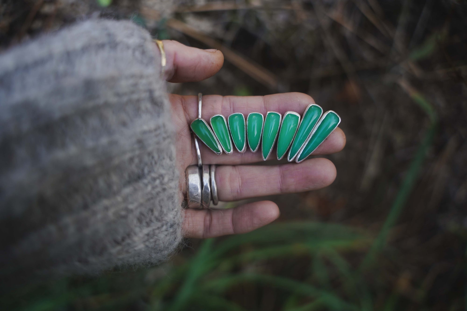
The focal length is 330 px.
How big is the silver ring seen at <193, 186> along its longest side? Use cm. 2.2
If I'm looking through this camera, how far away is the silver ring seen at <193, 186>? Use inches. 6.6
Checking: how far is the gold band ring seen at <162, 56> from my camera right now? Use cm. 15.7
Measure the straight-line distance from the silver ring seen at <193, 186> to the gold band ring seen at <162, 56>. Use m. 0.065
